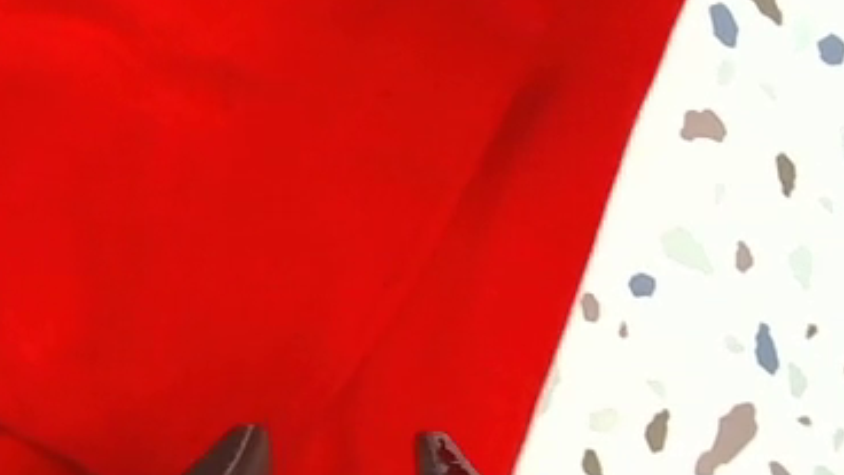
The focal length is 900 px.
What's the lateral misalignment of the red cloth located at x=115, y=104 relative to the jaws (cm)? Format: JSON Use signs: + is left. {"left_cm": 5}
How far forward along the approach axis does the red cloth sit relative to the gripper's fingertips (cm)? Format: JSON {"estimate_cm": 8}
